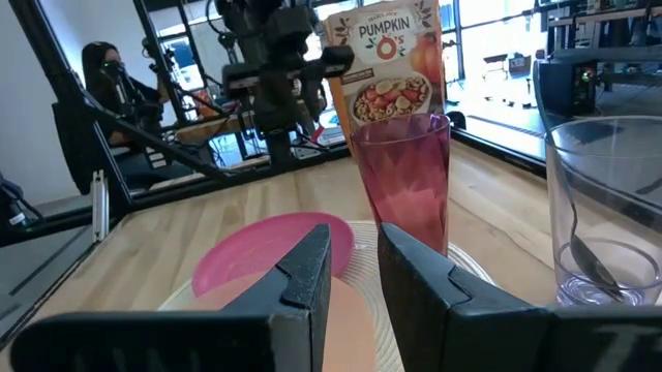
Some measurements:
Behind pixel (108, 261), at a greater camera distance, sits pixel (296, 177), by 19.3 centimetres.
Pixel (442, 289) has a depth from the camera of 6.4 centimetres.
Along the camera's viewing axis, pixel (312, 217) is 49.3 centimetres out.
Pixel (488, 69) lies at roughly 408.4 centimetres from the camera.
